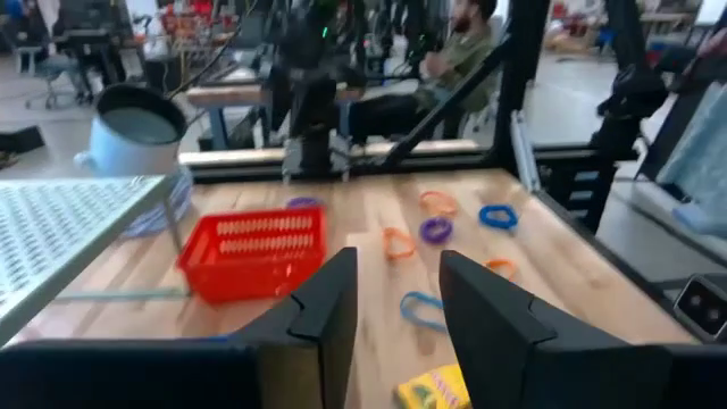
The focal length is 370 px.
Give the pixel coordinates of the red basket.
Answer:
(256, 252)

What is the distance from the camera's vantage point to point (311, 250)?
1.564 ft

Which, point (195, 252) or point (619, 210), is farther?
point (619, 210)

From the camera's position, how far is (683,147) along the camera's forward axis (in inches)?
90.07

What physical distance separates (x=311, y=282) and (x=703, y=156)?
9.578ft

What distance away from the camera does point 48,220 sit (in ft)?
0.943

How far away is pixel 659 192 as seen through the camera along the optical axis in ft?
8.444

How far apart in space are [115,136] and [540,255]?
0.554 metres

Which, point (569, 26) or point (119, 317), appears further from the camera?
point (569, 26)

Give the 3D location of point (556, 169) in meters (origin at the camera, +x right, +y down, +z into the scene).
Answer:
(0.378, -0.075, 0.729)

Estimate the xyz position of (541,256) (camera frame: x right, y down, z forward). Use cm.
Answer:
(22.1, 6.1, 46.2)

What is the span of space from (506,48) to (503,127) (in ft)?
0.452

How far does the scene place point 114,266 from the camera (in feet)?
1.521

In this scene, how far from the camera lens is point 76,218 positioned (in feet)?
0.953

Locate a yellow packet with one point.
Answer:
[432,390]

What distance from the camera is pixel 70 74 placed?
3.581 m

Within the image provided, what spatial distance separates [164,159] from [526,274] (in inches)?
19.71

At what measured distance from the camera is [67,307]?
396 millimetres

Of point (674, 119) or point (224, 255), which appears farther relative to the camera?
point (674, 119)
